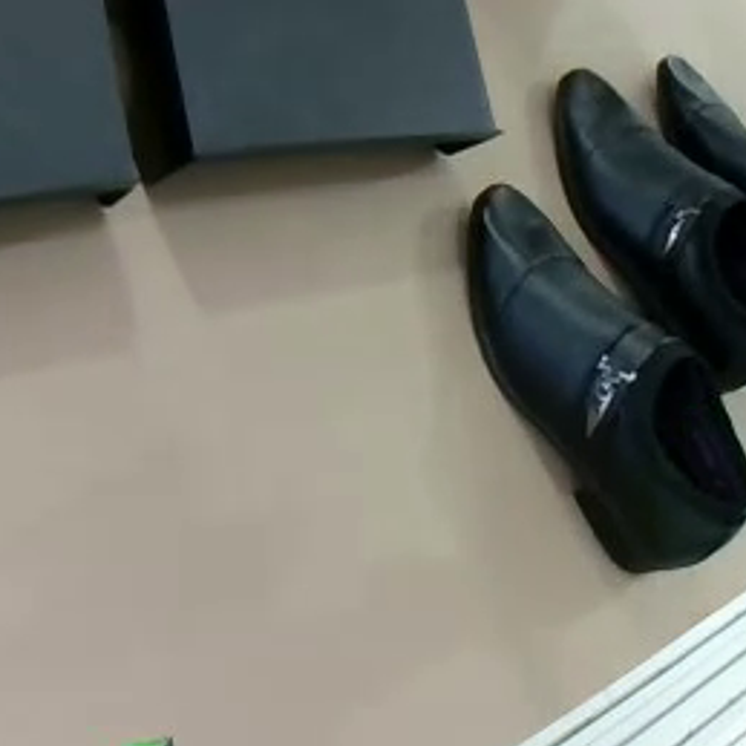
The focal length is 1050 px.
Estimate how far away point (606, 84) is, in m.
0.782
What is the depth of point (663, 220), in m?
0.707
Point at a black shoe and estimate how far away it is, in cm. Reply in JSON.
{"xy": [612, 390], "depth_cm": 60.9}
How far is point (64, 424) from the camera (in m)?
0.493
